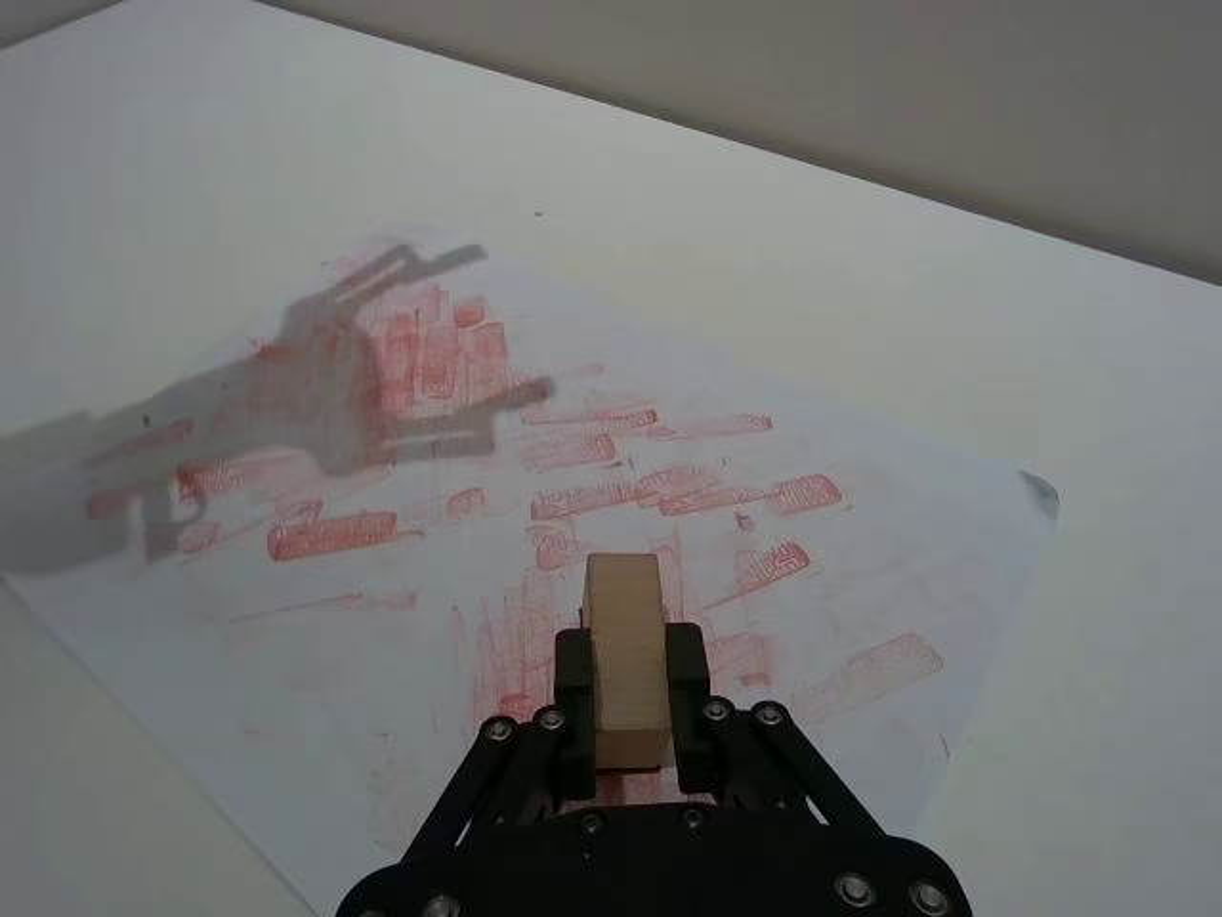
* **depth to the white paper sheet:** 9.6 in.
